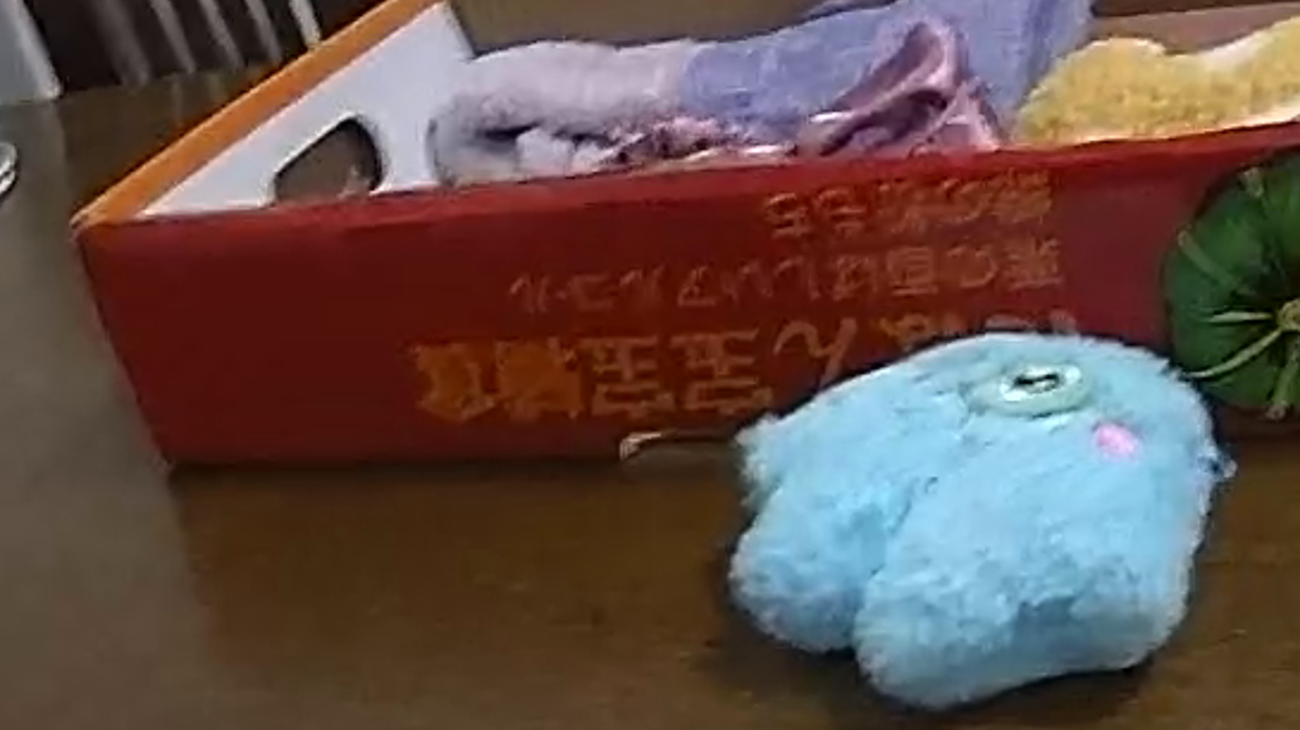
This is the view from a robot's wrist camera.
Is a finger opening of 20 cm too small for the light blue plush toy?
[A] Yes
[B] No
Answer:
[B] No
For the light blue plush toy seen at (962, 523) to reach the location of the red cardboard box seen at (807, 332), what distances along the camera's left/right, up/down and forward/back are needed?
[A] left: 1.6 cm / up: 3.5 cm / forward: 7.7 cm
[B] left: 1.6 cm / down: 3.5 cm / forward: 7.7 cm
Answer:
[A] left: 1.6 cm / up: 3.5 cm / forward: 7.7 cm
